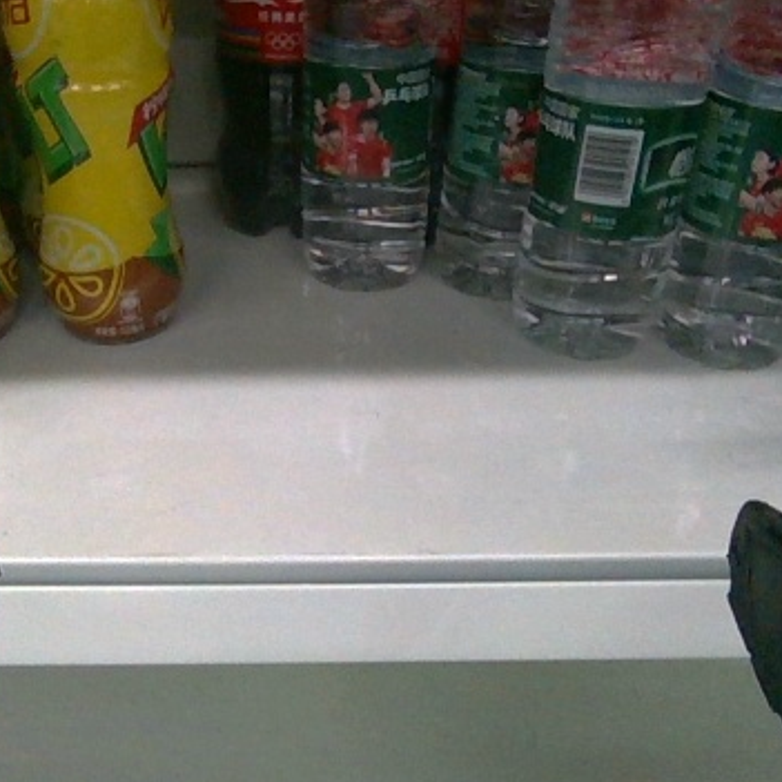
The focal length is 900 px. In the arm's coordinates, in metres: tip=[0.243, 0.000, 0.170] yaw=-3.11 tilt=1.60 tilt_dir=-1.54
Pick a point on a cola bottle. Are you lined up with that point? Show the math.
Cola bottle: pixel (261, 25)
Going straight down, the gripper lands: below the image
Gap right in the image ~ -0.011 m
Gap up in the image ~ 0.401 m
Image right, in the arm's axes = (cos(yaw), sin(yaw)) = (cos(-3.11), sin(-3.11)) = (-1.000, -0.032)
Image up, in the arm's axes = (-sin(yaw), cos(yaw)) = (0.032, -1.000)
Move = gap right * image right + gap up * image up = -0.011 * (-1.000, -0.032) + 0.401 * (0.032, -1.000) = (0.024, -0.401) m
New position = tip + move = (0.243, 0.000) + (0.024, -0.401) = (0.267, -0.401) m
Distance to move = sqrt(0.024**2 + (-0.401)**2) = 0.402 m
Lined up (within 0.02 m)? 0.402 >= 0.02, so no
